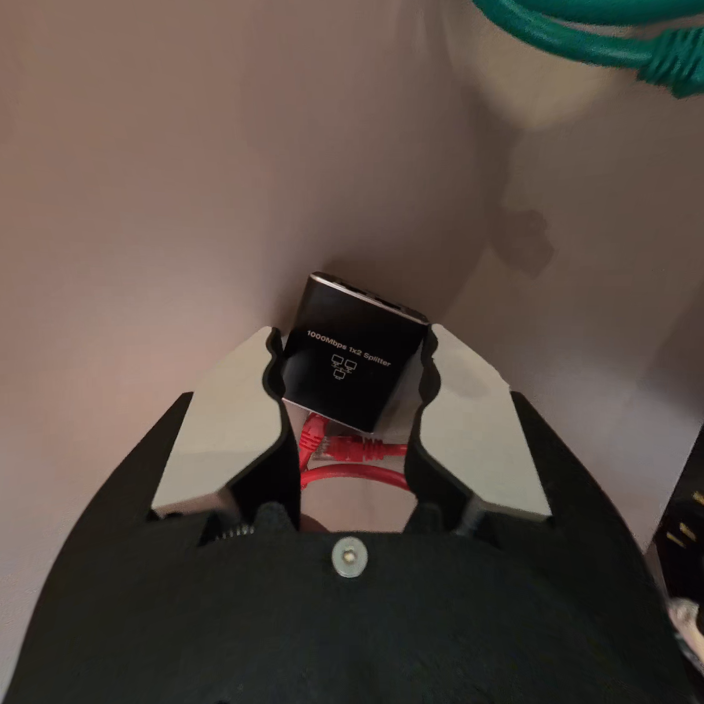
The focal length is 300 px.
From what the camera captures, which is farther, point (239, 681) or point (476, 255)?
point (476, 255)

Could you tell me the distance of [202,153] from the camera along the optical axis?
11.3 centimetres

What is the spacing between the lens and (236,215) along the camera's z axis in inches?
4.82

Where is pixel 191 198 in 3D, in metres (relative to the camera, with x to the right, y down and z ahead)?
(-0.064, -0.061, 0.118)

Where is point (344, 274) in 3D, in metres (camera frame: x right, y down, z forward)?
(-0.004, -0.036, 0.138)

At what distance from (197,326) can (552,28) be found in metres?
0.161

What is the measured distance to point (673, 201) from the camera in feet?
0.473

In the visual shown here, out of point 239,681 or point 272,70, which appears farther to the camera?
point 272,70

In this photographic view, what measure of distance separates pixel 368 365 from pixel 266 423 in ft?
0.190

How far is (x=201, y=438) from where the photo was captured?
2.91 inches

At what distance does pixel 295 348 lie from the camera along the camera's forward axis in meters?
0.125

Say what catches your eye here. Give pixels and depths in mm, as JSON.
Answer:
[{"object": "small black box-shaped switch", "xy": [343, 365], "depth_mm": 127}]

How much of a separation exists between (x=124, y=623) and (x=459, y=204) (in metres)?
0.160

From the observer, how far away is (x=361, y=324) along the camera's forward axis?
0.393 feet

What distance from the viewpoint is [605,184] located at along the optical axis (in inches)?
5.39

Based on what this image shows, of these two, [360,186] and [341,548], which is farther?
[360,186]

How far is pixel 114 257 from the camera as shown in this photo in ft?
0.401

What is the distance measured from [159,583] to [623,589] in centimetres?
7.5
